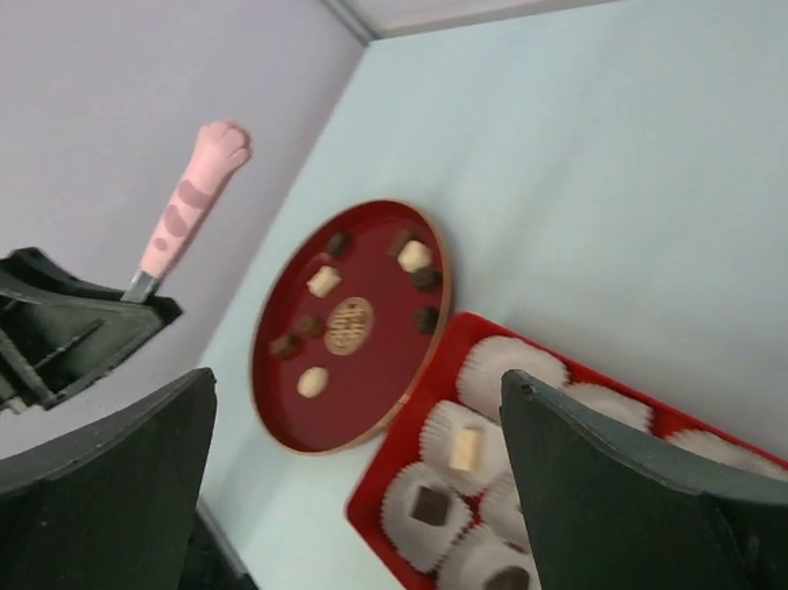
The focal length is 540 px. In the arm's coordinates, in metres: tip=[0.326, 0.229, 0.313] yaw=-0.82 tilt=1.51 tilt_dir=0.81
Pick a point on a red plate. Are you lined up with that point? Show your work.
Red plate: pixel (371, 382)
Going straight down, the gripper lands at: (672, 540)
Error right in the picture ≈ -0.233 m
Error up in the picture ≈ 0.186 m
Picture right, in the arm's axes = (cos(yaw), sin(yaw)) = (cos(-0.82), sin(-0.82)) = (0.682, -0.731)
Picture up, in the arm's axes = (-sin(yaw), cos(yaw)) = (0.731, 0.682)
Move = error right × picture right + error up × picture up = -0.233 × (0.682, -0.731) + 0.186 × (0.731, 0.682) = (-0.023, 0.297) m
Target = tip + move = (0.326, 0.229) + (-0.023, 0.297) = (0.303, 0.526) m
Distance to move = √((-0.023)² + 0.297²) = 0.298 m
Lined up (within 0.02 m)? 0.298 ≥ 0.02, so no
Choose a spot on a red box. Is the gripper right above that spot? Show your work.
Red box: pixel (398, 451)
Going straight down, the gripper lands at: (672, 540)
Error right in the picture ≈ -0.178 m
Error up in the picture ≈ 0.089 m
Picture right, in the arm's axes = (cos(yaw), sin(yaw)) = (cos(-0.82), sin(-0.82)) = (0.682, -0.731)
Picture up, in the arm's axes = (-sin(yaw), cos(yaw)) = (0.731, 0.682)
Move = error right × picture right + error up × picture up = -0.178 × (0.682, -0.731) + 0.089 × (0.731, 0.682) = (-0.056, 0.191) m
Target = tip + move = (0.326, 0.229) + (-0.056, 0.191) = (0.270, 0.420) m
Distance to move = √((-0.056)² + 0.191²) = 0.199 m
Lined up (within 0.02 m)? 0.199 ≥ 0.02, so no
